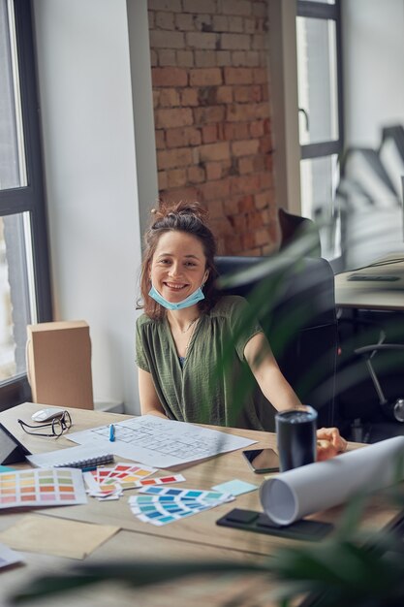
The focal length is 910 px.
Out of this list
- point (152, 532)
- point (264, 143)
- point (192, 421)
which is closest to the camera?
point (152, 532)

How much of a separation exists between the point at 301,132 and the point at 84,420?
144 inches

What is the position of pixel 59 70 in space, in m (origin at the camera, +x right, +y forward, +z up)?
(-0.58, 3.73, 0.96)

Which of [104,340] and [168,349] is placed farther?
[104,340]

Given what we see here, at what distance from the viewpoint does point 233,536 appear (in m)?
1.62

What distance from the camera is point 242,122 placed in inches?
176

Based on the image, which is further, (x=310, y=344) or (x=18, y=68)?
(x=18, y=68)

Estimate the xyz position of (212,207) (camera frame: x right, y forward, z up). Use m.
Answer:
(0.05, 4.25, 0.45)

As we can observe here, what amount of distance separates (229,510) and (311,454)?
20 cm

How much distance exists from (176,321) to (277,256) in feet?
7.06

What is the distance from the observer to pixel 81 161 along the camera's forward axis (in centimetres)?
376

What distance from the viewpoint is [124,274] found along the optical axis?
3744 millimetres

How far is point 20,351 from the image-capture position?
12.4ft

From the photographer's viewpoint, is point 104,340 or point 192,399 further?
point 104,340

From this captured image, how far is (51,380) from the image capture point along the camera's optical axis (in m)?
3.50

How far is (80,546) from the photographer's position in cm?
161

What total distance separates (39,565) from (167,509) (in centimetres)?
31

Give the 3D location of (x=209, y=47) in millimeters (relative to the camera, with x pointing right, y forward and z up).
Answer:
(36, 4207, 1180)

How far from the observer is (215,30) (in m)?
4.25

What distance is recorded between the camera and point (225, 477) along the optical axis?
1917 millimetres

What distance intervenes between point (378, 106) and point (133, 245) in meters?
3.27

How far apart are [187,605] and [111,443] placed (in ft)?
2.78

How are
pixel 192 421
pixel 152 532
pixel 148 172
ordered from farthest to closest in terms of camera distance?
pixel 148 172 → pixel 192 421 → pixel 152 532
